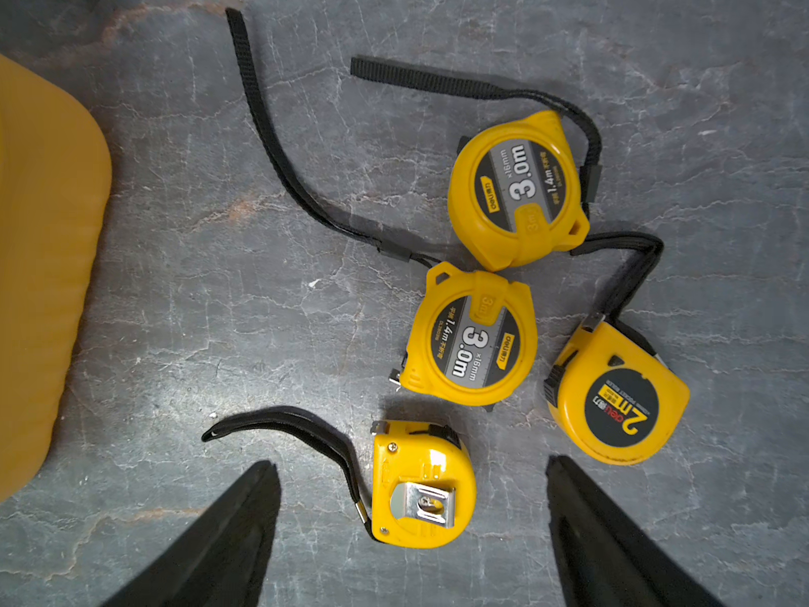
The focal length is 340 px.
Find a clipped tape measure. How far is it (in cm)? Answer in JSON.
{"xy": [472, 348], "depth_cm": 15.8}
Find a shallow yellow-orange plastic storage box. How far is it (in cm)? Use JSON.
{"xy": [20, 157], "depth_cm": 14.2}
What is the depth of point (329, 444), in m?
0.192
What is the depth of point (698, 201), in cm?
17.9
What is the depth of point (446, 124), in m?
0.182
